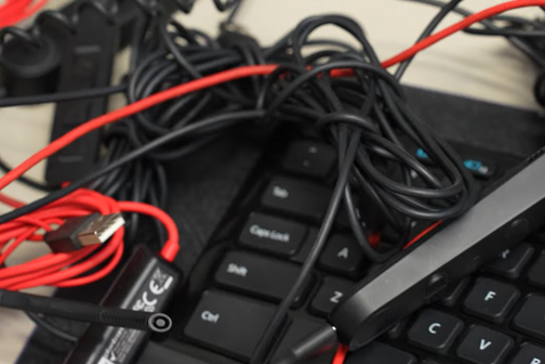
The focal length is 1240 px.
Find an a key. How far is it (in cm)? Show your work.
Pixel: (229, 323)
Edges: (188, 322), (267, 324)
Apparent span = sqrt((267 - 188)^2 + (324 - 322)^2) = 79 px
Real span ≈ 2.2 cm
Depth = focal length * real span / apparent span = 1240 * 2.2 / 79 = 34.5 cm
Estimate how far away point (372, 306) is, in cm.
31.8
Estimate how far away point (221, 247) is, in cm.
36.0
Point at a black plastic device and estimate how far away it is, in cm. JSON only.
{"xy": [481, 237], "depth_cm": 32.6}
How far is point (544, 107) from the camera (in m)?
0.391
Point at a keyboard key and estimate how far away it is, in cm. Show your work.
Pixel: (257, 275)
Edges: (218, 268), (294, 282)
Apparent span = sqrt((294 - 218)^2 + (282 - 268)^2) = 77 px
Real span ≈ 2.2 cm
Depth = focal length * real span / apparent span = 1240 * 2.2 / 77 = 35.4 cm
